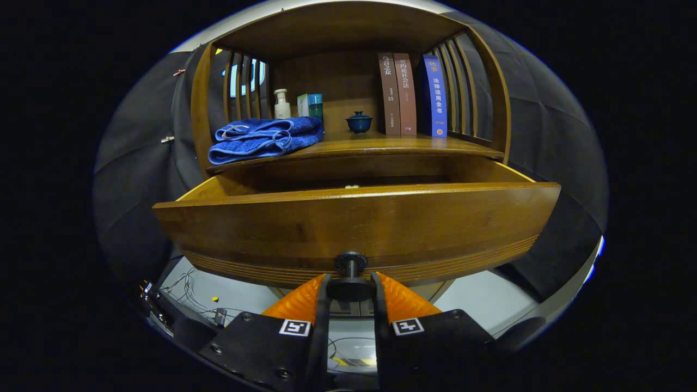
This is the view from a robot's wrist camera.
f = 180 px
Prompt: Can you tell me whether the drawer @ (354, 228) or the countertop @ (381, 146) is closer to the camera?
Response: The drawer.

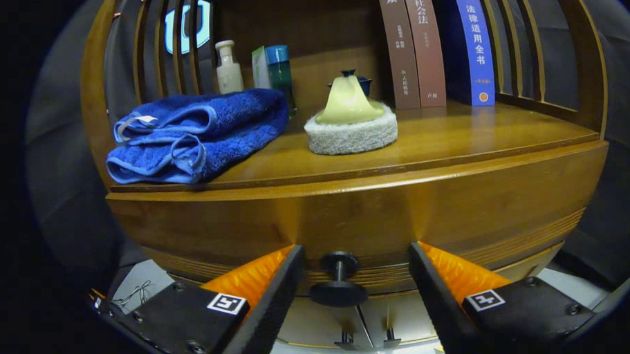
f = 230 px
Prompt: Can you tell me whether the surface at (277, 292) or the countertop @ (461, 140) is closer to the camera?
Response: The surface at (277, 292).

